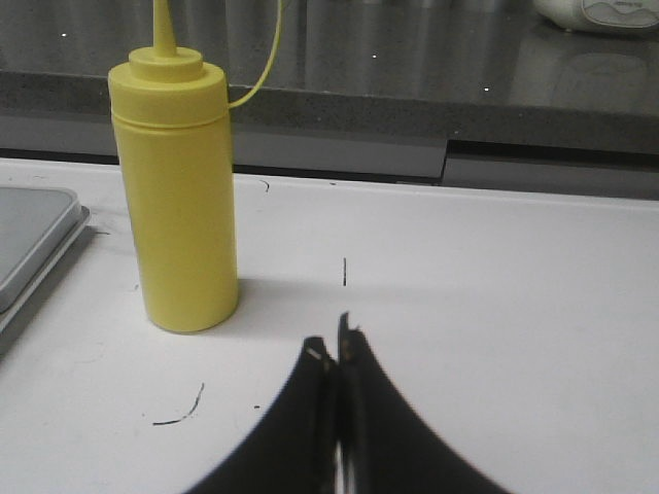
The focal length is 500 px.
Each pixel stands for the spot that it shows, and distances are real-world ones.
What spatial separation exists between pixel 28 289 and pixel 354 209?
27.4cm

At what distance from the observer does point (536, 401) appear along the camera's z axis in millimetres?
296

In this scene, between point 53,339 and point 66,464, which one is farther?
point 53,339

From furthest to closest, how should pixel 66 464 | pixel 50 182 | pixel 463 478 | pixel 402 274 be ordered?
pixel 50 182, pixel 402 274, pixel 66 464, pixel 463 478

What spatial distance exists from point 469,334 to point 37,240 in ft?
0.99

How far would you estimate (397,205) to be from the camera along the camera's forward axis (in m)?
0.49

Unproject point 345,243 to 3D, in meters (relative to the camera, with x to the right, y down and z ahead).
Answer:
(0.010, 0.006, 0.432)

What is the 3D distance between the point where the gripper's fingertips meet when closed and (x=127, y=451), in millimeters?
195

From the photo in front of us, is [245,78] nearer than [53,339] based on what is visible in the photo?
No

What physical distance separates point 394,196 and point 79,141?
0.34 metres

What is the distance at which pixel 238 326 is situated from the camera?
1.114ft

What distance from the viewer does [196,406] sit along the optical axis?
285 mm

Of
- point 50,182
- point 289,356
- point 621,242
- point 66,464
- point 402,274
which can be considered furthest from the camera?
point 50,182

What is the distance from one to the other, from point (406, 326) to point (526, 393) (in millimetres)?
84

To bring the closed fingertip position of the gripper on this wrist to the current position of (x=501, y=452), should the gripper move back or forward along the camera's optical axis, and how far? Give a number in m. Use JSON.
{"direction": "forward", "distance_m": 0.150}

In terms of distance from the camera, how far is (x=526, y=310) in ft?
1.20

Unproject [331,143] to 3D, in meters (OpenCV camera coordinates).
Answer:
(-0.002, -0.096, 0.520)

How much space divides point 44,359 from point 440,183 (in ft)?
1.30

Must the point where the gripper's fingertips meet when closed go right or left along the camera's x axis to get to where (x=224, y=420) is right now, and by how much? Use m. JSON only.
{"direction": "left", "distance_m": 0.060}

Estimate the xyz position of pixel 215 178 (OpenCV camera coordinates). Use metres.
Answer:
(-0.067, -0.033, 0.285)

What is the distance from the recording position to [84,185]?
0.51 meters

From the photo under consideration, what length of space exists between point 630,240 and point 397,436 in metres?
0.46

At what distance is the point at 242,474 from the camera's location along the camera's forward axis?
6.5 centimetres

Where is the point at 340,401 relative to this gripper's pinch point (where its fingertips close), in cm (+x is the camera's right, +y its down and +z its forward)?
(0.1, 0.0, -2.1)

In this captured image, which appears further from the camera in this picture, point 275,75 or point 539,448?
point 275,75

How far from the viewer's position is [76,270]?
0.39m

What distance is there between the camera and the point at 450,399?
0.29 m
